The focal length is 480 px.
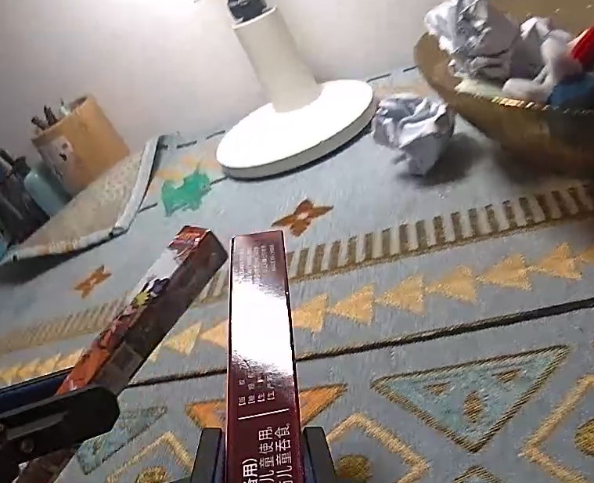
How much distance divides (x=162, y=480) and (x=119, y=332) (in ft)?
0.289

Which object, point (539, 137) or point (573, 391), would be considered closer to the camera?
point (573, 391)

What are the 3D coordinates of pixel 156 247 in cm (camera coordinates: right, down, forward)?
(-11.8, 0.4, 39.9)

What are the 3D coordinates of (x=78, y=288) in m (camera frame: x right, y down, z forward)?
(-0.198, 0.039, 0.407)

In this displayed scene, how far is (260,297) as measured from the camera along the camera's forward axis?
0.141 meters

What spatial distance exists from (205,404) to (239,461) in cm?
14.0

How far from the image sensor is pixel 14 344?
0.382 meters

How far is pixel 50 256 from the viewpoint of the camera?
0.506m

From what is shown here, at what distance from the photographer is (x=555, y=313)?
19.3 cm

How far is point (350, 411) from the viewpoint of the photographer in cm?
19.8

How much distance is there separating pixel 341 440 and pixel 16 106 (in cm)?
61.6

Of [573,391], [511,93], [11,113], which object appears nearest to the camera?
[573,391]

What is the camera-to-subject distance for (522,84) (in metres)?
0.196

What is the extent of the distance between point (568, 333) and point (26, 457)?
0.216 metres

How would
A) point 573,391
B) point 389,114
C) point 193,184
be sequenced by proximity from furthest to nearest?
point 193,184
point 389,114
point 573,391

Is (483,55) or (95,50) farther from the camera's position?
(95,50)

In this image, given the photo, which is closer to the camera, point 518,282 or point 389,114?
point 518,282

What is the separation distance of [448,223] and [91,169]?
16.38 inches

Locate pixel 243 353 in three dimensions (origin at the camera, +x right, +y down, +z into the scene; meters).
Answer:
(-0.014, 0.030, 0.127)

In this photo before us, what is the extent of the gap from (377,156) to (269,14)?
6.95 inches

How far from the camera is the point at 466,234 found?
0.258 meters

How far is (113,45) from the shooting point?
1.686ft

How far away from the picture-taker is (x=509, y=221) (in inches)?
9.91
